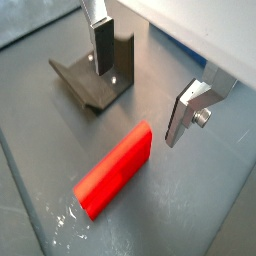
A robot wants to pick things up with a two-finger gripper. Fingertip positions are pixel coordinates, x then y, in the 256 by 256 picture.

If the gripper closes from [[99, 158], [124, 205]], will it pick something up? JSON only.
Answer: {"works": true}

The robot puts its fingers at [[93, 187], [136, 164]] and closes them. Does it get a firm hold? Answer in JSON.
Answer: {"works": false, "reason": "too_narrow"}

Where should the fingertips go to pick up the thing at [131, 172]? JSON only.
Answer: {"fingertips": [[99, 158], [133, 195]]}

